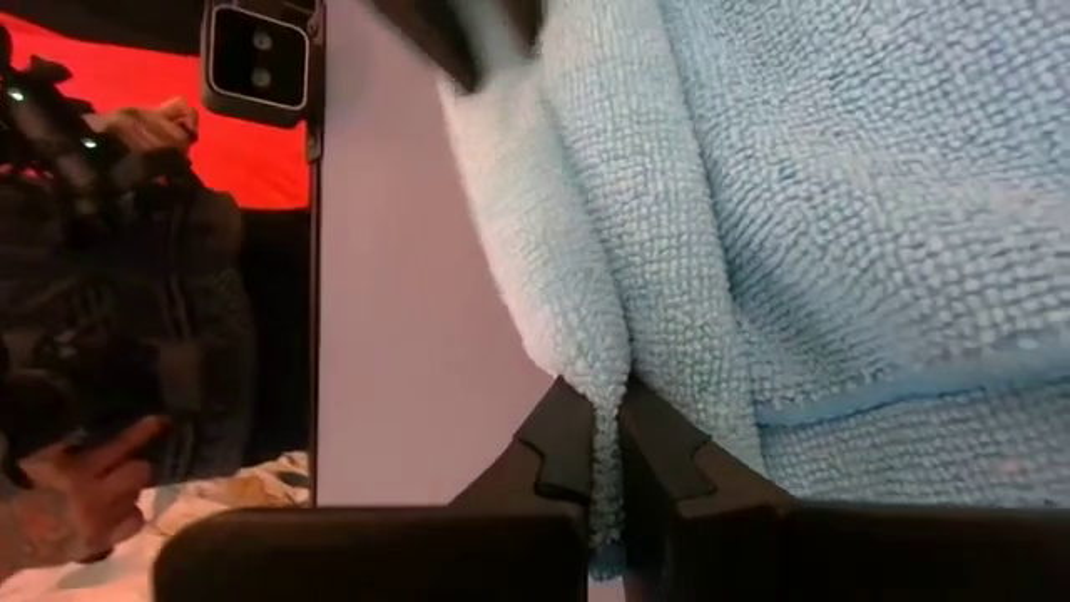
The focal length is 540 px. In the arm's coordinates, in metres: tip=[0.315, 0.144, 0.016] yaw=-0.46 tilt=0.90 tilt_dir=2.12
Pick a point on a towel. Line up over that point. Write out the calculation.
Towel: pixel (589, 341)
Where the gripper would land: (646, 390)
Offset right in the picture: about 0.009 m, after correcting for the viewing angle (in raw pixels, the point is left of the landing spot)
Offset up in the picture: about 0.011 m
Picture right, in the arm's axes = (cos(yaw), sin(yaw)) = (cos(-0.46), sin(-0.46)) = (0.896, -0.444)
Picture up, in the arm's axes = (-sin(yaw), cos(yaw)) = (0.444, 0.896)
Move = offset right * picture right + offset up * picture up = 0.009 * (0.896, -0.444) + 0.011 * (0.444, 0.896) = (0.013, 0.006) m
Goal = tip + move = (0.315, 0.144) + (0.013, 0.006) = (0.328, 0.150) m
Length of the move = sqrt(0.013^2 + 0.006^2) = 0.014 m
Lined up already (within 0.02 m)? 0.014 < 0.02, so yes
